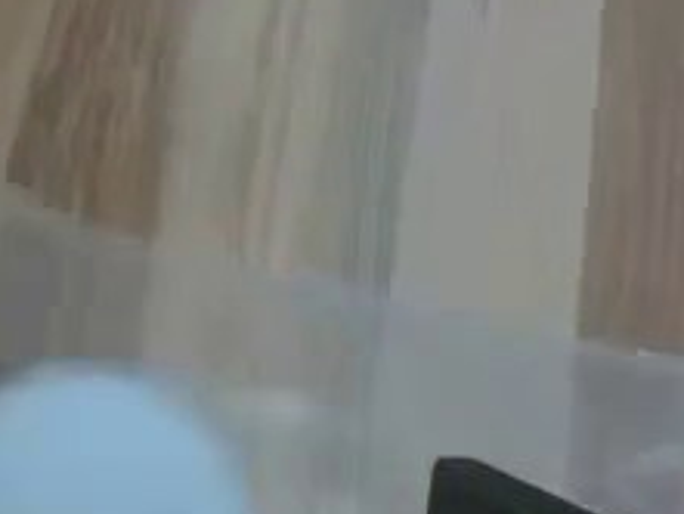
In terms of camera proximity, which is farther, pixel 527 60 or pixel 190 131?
pixel 527 60

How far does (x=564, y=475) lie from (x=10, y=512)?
139mm

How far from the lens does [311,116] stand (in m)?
0.236

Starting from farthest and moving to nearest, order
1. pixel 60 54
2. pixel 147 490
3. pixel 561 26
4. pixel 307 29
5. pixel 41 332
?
pixel 561 26, pixel 307 29, pixel 60 54, pixel 41 332, pixel 147 490

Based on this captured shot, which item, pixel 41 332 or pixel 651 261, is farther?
pixel 651 261

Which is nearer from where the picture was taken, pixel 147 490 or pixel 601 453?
pixel 147 490

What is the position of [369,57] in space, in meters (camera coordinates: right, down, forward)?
(0.005, -0.046, 0.247)

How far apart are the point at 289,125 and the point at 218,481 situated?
119 mm

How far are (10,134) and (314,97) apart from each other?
7.0cm

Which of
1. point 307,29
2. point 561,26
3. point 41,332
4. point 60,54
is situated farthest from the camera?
point 561,26

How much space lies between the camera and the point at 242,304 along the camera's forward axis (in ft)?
0.708

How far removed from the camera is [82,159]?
0.215 m

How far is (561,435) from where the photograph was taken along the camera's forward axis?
23.0 cm

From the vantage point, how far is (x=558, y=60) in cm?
26.4

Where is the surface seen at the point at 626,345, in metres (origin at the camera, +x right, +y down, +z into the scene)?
(0.061, 0.020, 0.242)

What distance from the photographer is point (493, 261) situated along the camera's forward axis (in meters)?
0.239

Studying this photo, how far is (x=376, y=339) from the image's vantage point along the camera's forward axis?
0.223m

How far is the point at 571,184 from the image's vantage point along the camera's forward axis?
0.829 ft

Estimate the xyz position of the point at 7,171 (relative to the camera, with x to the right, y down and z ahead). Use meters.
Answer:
(-0.071, -0.019, 0.208)

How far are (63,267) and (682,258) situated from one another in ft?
0.467

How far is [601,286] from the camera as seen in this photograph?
0.806ft

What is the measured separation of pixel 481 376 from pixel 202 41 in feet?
0.319

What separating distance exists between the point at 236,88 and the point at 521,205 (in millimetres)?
70
